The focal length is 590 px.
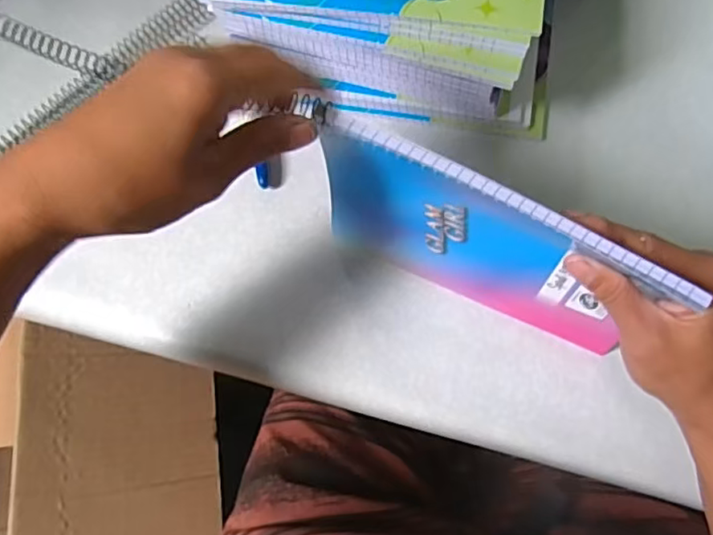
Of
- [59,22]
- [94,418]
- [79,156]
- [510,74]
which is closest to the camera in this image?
[79,156]

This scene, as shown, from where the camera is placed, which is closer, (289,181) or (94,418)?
(289,181)

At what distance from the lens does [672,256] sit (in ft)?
0.865

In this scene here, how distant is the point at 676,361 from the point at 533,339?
0.111 meters

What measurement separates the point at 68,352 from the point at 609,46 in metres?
0.536

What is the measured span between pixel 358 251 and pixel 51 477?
0.330 metres

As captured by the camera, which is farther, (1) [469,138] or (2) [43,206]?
(1) [469,138]

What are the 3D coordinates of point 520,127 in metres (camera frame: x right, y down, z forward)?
(0.122, -0.104, 0.419)

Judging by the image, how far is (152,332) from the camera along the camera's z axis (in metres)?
0.404

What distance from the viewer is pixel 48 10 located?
0.488 meters

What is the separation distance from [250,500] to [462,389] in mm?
245

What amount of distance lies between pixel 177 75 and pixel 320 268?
0.198 meters

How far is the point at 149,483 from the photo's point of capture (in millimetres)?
554

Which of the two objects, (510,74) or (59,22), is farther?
(59,22)

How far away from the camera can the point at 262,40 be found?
41.6 cm

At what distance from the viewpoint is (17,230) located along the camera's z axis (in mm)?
221

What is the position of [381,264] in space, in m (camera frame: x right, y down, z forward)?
(0.019, -0.003, 0.403)

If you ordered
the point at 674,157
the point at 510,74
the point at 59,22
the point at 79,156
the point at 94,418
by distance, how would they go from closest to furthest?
1. the point at 79,156
2. the point at 510,74
3. the point at 674,157
4. the point at 59,22
5. the point at 94,418

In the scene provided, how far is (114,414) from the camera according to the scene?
21.95 inches

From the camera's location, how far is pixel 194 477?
573 mm

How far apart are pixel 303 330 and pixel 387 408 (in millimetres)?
74

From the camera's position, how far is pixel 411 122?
435 millimetres

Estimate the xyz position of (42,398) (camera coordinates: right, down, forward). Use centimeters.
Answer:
(-26.5, 10.9, 52.7)
